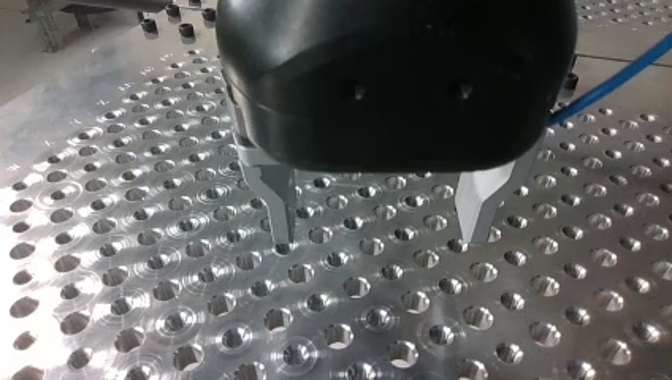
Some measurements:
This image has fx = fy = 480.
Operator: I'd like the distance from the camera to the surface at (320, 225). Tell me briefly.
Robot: Estimated at 18.5 cm.
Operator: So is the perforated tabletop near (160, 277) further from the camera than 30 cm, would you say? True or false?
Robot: false
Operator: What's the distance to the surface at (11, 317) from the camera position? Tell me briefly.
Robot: Approximately 15.3 cm.
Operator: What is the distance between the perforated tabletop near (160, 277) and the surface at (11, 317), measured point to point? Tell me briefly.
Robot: Straight line: 4.6 cm.
